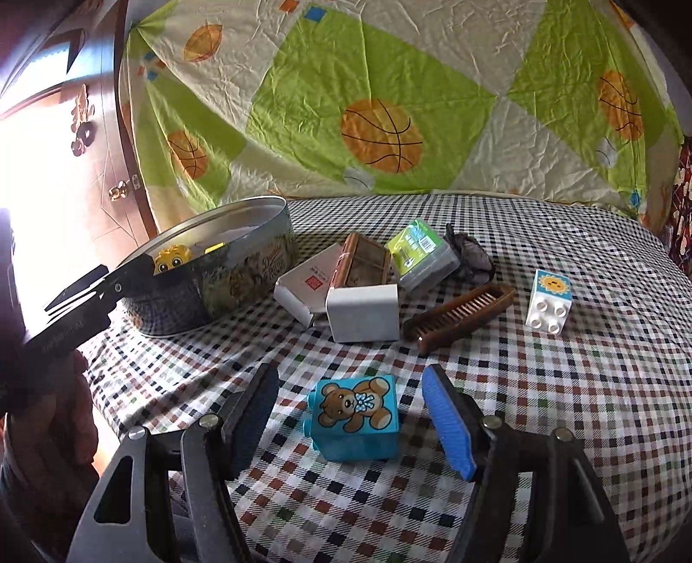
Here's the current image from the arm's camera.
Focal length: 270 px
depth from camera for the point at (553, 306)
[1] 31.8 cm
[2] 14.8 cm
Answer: 2
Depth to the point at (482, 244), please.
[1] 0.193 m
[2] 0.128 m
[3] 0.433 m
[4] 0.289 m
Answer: 4
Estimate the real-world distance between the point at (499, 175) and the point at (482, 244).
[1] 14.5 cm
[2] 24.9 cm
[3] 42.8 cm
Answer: 2
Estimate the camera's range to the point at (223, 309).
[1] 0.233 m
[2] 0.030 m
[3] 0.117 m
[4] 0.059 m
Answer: 1
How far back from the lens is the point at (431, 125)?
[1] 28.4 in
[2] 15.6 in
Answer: 2
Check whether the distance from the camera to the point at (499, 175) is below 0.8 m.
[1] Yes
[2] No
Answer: 1
